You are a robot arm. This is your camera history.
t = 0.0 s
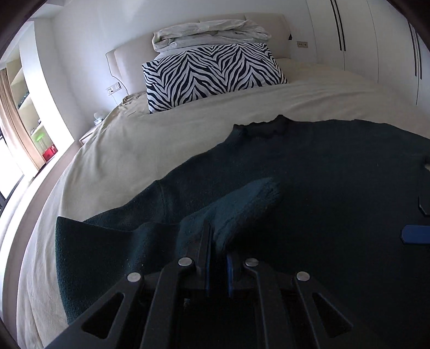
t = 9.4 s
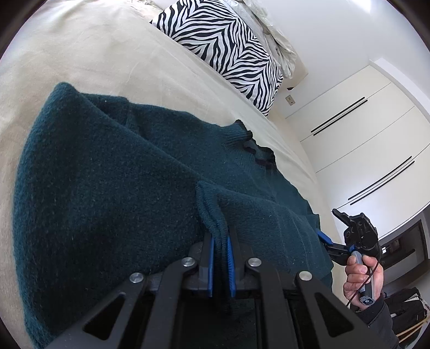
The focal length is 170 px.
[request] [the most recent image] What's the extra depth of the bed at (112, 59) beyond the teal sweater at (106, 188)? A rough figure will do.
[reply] 55 mm
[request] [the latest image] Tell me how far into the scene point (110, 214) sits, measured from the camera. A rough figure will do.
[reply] 66 mm
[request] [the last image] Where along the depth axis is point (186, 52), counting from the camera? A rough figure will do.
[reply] 360 mm
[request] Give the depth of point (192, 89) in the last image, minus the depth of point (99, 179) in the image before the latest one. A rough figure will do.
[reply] -91 mm
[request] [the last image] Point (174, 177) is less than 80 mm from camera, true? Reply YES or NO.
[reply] NO
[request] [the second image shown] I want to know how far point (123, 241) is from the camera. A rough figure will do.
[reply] 67 mm
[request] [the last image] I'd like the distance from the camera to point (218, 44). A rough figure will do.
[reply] 447 mm
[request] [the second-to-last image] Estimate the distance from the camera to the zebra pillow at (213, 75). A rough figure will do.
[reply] 585 mm
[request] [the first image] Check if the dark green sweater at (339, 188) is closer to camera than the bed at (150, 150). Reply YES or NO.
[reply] YES
